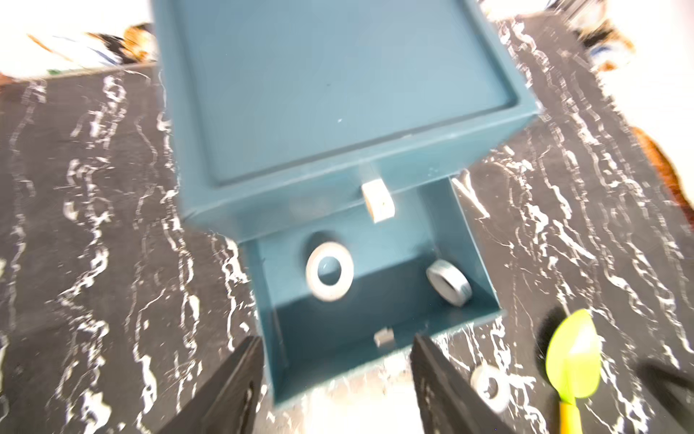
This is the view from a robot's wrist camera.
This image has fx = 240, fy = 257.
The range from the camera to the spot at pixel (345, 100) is 5 inches.
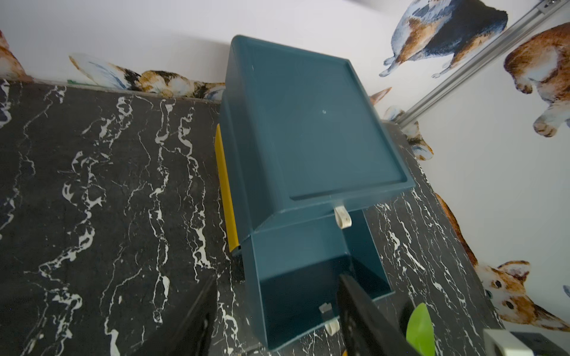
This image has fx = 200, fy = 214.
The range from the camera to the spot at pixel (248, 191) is 9 inches.
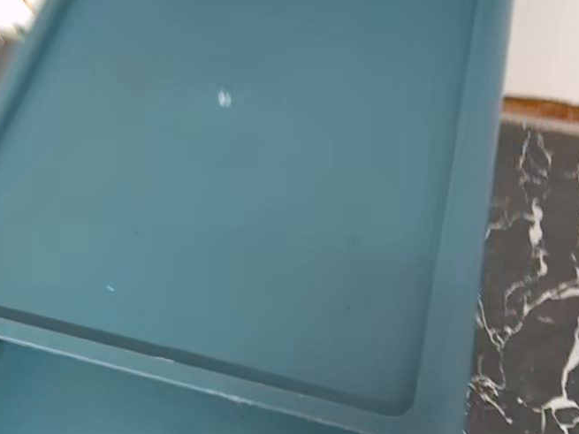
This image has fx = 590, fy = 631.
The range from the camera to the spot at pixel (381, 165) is 8 inches.
